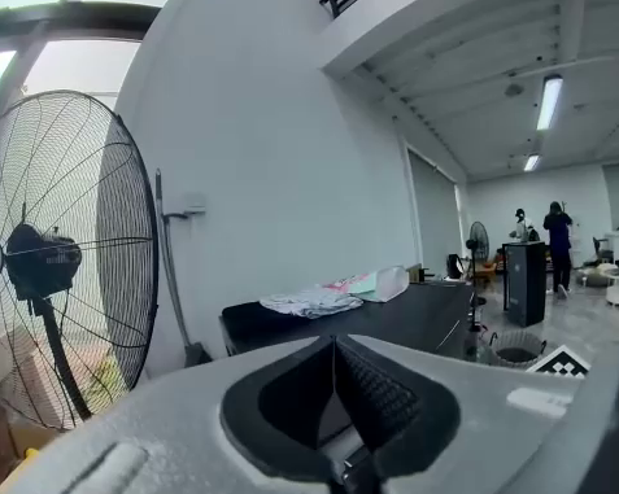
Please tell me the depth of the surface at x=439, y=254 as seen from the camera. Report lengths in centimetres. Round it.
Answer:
276 centimetres
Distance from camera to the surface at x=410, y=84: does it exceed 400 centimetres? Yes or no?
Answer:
no
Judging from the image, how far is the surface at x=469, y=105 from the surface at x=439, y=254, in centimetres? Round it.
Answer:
226 centimetres
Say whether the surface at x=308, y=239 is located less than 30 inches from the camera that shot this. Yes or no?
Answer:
no
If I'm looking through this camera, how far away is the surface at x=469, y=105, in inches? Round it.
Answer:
65 inches
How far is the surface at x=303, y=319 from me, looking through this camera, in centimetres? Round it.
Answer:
46 centimetres
